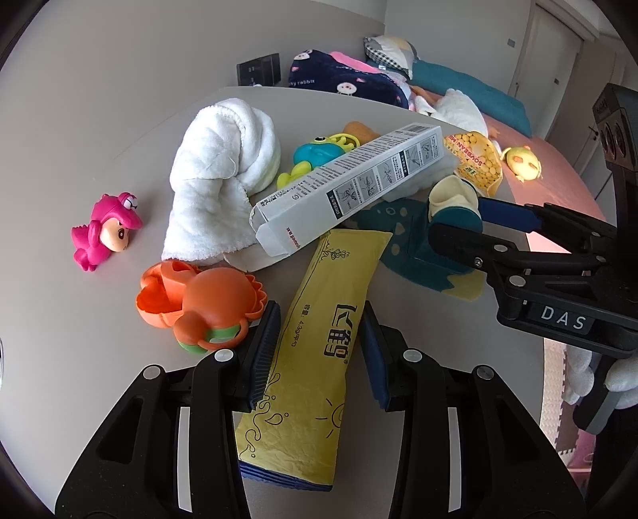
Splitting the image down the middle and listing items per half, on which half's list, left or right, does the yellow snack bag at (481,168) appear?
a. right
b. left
a.
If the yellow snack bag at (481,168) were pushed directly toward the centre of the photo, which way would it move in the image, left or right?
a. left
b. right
a.
